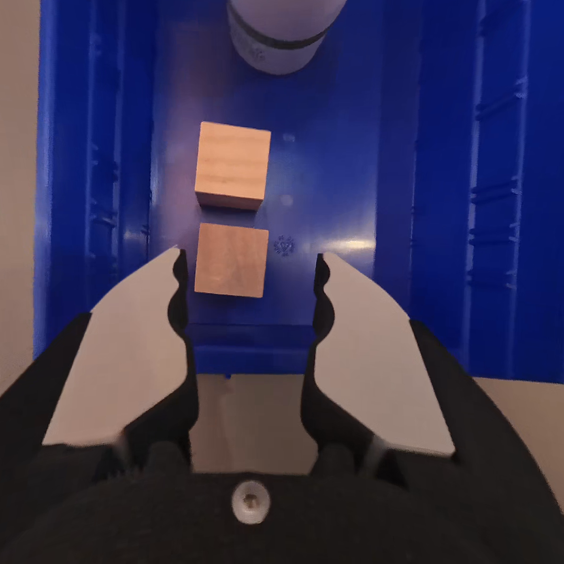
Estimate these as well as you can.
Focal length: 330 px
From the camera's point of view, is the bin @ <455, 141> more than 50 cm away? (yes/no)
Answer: no
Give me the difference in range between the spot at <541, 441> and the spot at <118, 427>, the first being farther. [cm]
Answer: 21.1 cm
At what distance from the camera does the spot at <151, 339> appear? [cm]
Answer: 8.0 cm
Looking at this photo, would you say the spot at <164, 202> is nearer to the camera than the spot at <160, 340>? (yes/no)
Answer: no
